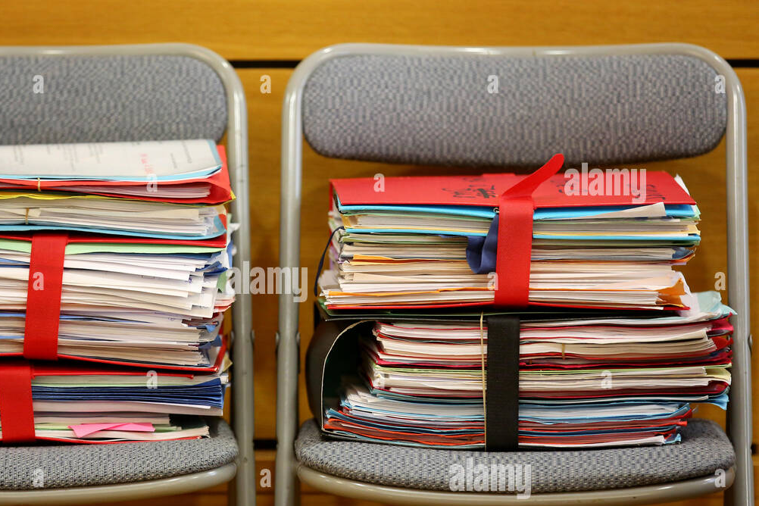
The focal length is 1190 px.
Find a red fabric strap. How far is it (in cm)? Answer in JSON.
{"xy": [519, 235], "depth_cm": 101.2}
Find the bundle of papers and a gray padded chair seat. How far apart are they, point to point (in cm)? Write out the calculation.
Bundle of papers: at (553, 380), depth ≈ 102.7 cm
Gray padded chair seat: at (20, 460), depth ≈ 98.0 cm
Difference across the image ≈ 45.5 cm
Depth difference = 102.7 - 98.0 = 4.7 cm
Straight-line distance = √(difference across the image² + depth difference²) = √(45.5² + 4.7²) = 45.7 cm
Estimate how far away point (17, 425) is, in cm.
103.7
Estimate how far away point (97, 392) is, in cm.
105.3
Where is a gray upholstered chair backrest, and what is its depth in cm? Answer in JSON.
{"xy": [10, 99], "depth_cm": 115.2}
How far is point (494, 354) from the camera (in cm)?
102.6
